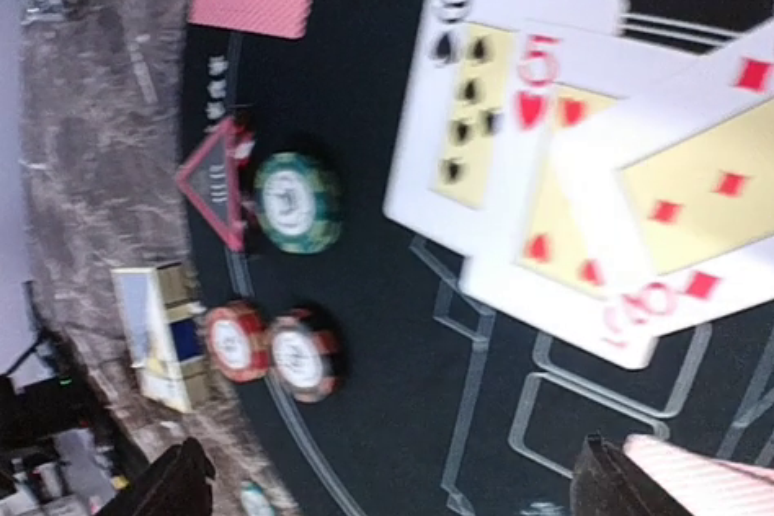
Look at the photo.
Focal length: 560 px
Compared with the fingertips, the green chip at (298, 191) sits off to the side by 4 centimetres left.
The forward distance from the fingertips along the gripper's axis to the green chip at (298, 191) is 13 centimetres.
